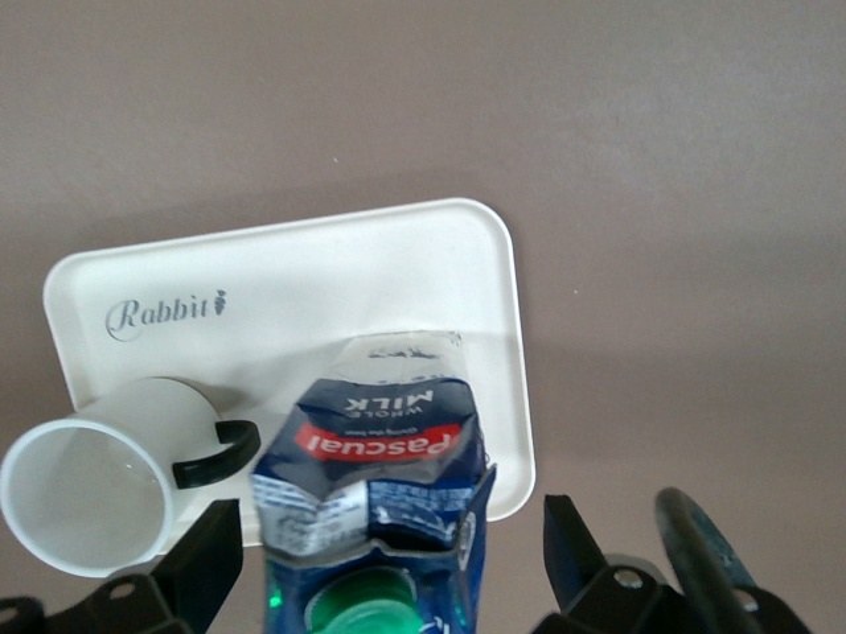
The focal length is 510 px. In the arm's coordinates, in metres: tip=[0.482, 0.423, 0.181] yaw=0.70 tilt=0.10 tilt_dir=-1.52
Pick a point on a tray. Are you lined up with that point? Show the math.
Tray: pixel (242, 313)
Spot straight below the gripper: (392, 505)
Error right in the picture ≈ -0.119 m
Error up in the picture ≈ 0.030 m
Picture right, in the arm's axes = (cos(yaw), sin(yaw)) = (cos(0.70), sin(0.70)) = (0.765, 0.644)
Picture up, in the arm's axes = (-sin(yaw), cos(yaw)) = (-0.644, 0.765)
Move = error right × picture right + error up × picture up = -0.119 × (0.765, 0.644) + 0.030 × (-0.644, 0.765) = (-0.110, -0.054) m
New position = tip + move = (0.482, 0.423) + (-0.110, -0.054) = (0.372, 0.369) m
Length of the move = √((-0.110)² + (-0.054)²) = 0.123 m
Lined up (within 0.02 m)? 0.123 ≥ 0.02, so no
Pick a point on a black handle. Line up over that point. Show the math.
Black handle: pixel (239, 435)
Spot straight below the gripper: (392, 505)
Error right in the picture ≈ -0.119 m
Error up in the picture ≈ -0.046 m, ignoring height (the point only appears above the landing spot because of the viewpoint)
Picture right, in the arm's axes = (cos(yaw), sin(yaw)) = (cos(0.70), sin(0.70)) = (0.765, 0.644)
Picture up, in the arm's axes = (-sin(yaw), cos(yaw)) = (-0.644, 0.765)
Move = error right × picture right + error up × picture up = -0.119 × (0.765, 0.644) + (-0.046) × (-0.644, 0.765) = (-0.061, -0.112) m
New position = tip + move = (0.482, 0.423) + (-0.061, -0.112) = (0.421, 0.311) m
Length of the move = √((-0.061)² + (-0.112)²) = 0.128 m
Lined up to begin with (within 0.02 m)? 0.128 ≥ 0.02, so no
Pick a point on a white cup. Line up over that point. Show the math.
White cup: pixel (95, 482)
Spot straight below the gripper: (392, 505)
Error right in the picture ≈ -0.208 m
Error up in the picture ≈ -0.072 m, ignoring height (the point only appears above the landing spot because of the viewpoint)
Picture right, in the arm's axes = (cos(yaw), sin(yaw)) = (cos(0.70), sin(0.70)) = (0.765, 0.644)
Picture up, in the arm's axes = (-sin(yaw), cos(yaw)) = (-0.644, 0.765)
Move = error right × picture right + error up × picture up = -0.208 × (0.765, 0.644) + (-0.072) × (-0.644, 0.765) = (-0.113, -0.189) m
New position = tip + move = (0.482, 0.423) + (-0.113, -0.189) = (0.369, 0.234) m
Length of the move = √((-0.113)² + (-0.189)²) = 0.220 m
Lined up to begin with (within 0.02 m)? 0.220 ≥ 0.02, so no
